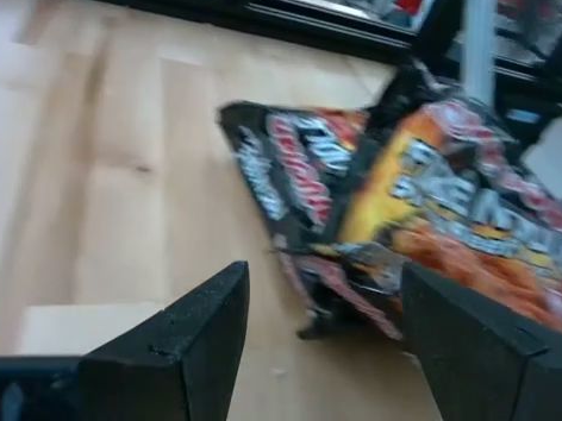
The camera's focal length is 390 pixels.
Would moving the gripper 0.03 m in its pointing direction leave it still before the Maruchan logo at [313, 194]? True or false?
true
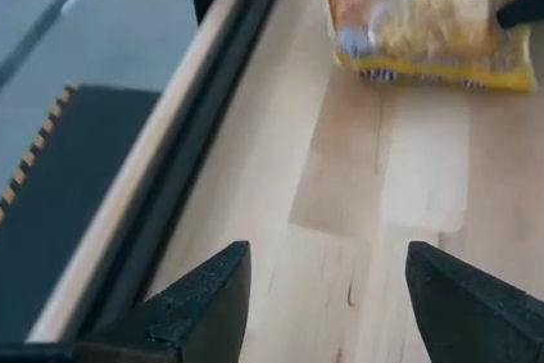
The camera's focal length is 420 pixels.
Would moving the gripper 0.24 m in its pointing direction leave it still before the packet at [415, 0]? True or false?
false
